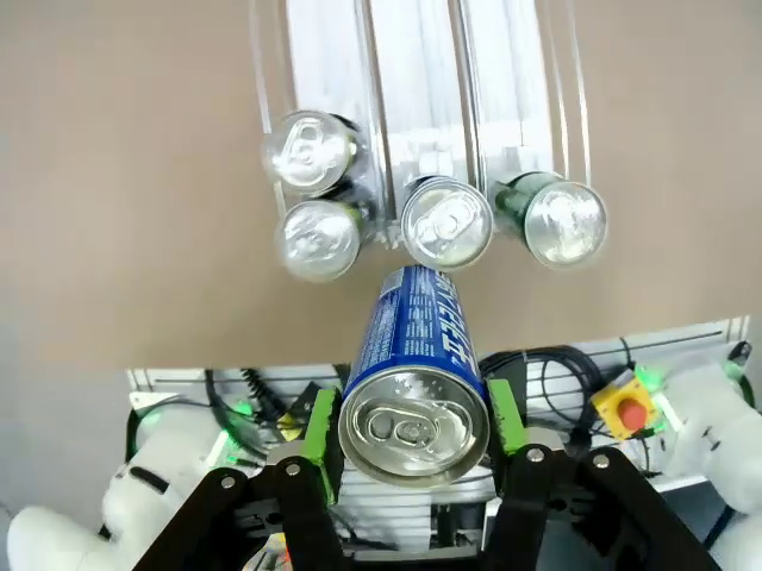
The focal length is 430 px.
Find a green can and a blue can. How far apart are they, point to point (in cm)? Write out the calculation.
Green can: at (556, 214), depth ≈ 22.7 cm
Blue can: at (413, 421), depth ≈ 12.8 cm
Gap in the image plane ≈ 12.2 cm
Depth gap = 22.7 − 12.8 = 9.9 cm
Straight-line distance = √(gap in the image plane² + depth gap²) = √(12.2² + 9.9²) = 15.7 cm
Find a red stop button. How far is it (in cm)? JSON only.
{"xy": [634, 415], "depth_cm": 47.5}
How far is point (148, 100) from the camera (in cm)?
35.8
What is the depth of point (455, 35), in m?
0.312
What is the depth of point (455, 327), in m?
0.168
